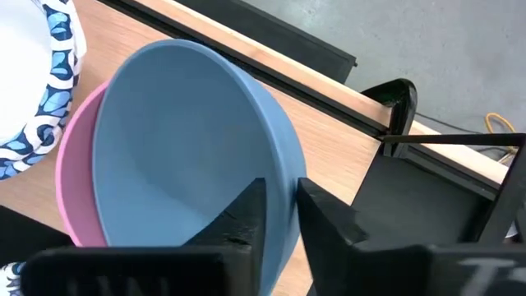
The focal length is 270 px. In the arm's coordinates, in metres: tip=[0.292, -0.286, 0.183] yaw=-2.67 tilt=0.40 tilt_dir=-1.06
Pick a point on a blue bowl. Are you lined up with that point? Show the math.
Blue bowl: pixel (194, 136)
Going straight down, the gripper lands at: (287, 193)
Offset right in the picture ~ -0.053 m
Offset up in the picture ~ 0.028 m
Picture right, in the arm's axes = (cos(yaw), sin(yaw)) = (cos(-2.67), sin(-2.67)) = (-0.891, -0.454)
Picture up, in the arm's axes = (-sin(yaw), cos(yaw)) = (0.454, -0.891)
Move = offset right * picture right + offset up * picture up = -0.053 * (-0.891, -0.454) + 0.028 * (0.454, -0.891) = (0.060, -0.001) m
Goal = tip + move = (0.292, -0.286) + (0.060, -0.001) = (0.352, -0.287) m
Length of the move = sqrt(0.060**2 + (-0.001)**2) = 0.060 m
Lined up (within 0.02 m)? 0.060 >= 0.02, so no
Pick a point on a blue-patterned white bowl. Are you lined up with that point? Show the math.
Blue-patterned white bowl: pixel (25, 149)
Going straight down, the gripper lands at: (287, 193)
Offset right in the picture ~ -0.176 m
Offset up in the picture ~ 0.020 m
Picture right, in the arm's axes = (cos(yaw), sin(yaw)) = (cos(-2.67), sin(-2.67)) = (-0.891, -0.454)
Picture up, in the arm's axes = (-sin(yaw), cos(yaw)) = (0.454, -0.891)
Move = offset right * picture right + offset up * picture up = -0.176 * (-0.891, -0.454) + 0.020 * (0.454, -0.891) = (0.166, 0.062) m
Goal = tip + move = (0.292, -0.286) + (0.166, 0.062) = (0.458, -0.224) m
Length of the move = sqrt(0.166**2 + 0.062**2) = 0.177 m
Lined up (within 0.02 m)? 0.177 >= 0.02, so no
